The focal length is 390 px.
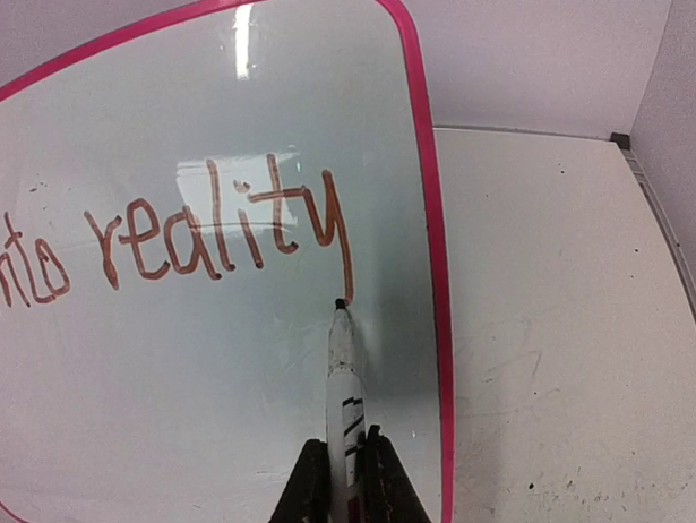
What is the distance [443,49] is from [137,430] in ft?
1.588

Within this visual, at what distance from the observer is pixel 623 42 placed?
0.351 m

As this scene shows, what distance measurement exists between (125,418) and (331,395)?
0.378ft

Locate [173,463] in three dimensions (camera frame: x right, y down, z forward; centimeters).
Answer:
(-8.3, 9.7, 15.8)

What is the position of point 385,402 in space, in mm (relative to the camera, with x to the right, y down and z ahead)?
(15, 56, 149)

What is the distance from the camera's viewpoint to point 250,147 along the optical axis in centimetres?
12.3

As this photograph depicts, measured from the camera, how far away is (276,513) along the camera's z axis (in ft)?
0.205

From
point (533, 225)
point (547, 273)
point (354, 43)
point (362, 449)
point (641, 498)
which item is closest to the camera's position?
point (362, 449)

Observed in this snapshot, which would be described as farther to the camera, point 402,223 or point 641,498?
point 641,498

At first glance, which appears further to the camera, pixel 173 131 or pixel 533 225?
pixel 533 225

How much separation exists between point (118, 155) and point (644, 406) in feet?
1.206

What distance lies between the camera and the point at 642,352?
0.847 ft

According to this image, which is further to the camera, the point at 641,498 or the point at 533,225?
the point at 533,225

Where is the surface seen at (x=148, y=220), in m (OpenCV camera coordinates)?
(-0.072, -0.015, 0.128)

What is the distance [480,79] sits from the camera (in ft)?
1.458

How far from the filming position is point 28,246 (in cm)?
13.0

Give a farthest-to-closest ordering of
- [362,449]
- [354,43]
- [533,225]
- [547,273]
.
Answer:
[533,225], [547,273], [354,43], [362,449]

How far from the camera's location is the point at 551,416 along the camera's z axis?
0.801ft

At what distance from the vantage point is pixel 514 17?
36.9 cm

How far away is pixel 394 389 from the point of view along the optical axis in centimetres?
14.8

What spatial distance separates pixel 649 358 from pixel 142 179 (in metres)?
0.368

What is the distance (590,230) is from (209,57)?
14.65 inches

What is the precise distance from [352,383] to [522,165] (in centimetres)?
39.4
